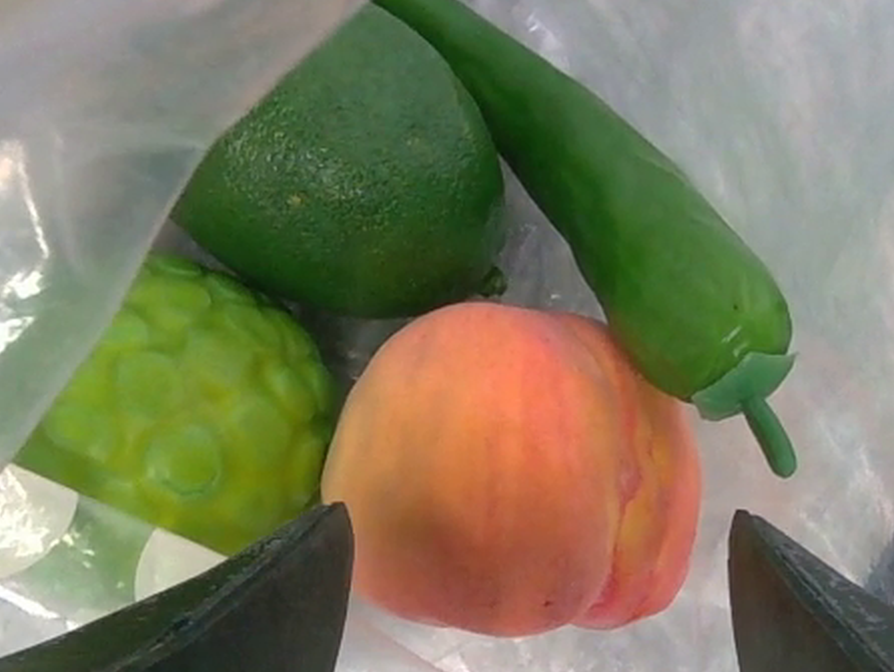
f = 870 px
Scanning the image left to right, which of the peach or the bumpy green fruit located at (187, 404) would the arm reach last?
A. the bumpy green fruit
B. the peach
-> B
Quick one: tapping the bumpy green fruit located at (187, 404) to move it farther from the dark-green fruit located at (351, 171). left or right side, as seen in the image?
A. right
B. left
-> A
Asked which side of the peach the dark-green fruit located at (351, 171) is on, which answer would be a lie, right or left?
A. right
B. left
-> A
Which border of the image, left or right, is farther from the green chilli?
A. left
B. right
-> A
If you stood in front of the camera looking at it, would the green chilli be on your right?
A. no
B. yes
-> A
